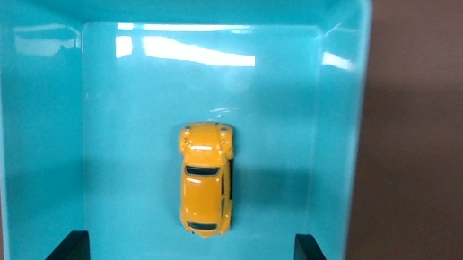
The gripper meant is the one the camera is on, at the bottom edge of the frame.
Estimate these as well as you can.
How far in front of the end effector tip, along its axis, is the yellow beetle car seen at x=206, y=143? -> Around 5.4 inches
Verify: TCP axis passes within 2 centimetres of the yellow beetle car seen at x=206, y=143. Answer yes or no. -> No
